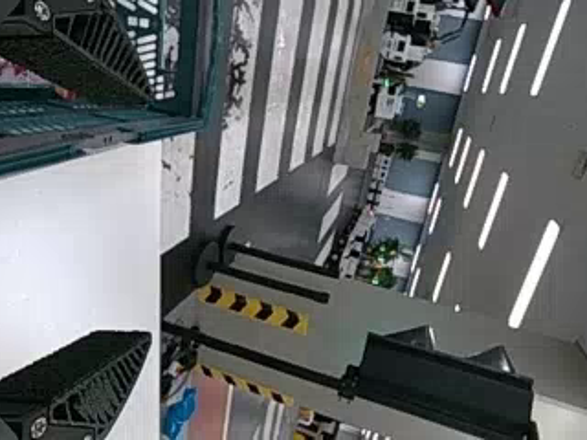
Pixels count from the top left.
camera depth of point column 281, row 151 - 3.8 metres
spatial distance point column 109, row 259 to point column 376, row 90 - 8.8 metres
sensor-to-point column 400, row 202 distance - 14.4 metres
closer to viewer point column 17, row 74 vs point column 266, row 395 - point column 17, row 74
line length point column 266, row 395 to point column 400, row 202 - 12.4 metres
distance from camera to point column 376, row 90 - 8.6 metres
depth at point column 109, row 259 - 0.6 metres
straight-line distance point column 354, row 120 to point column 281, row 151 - 3.5 metres
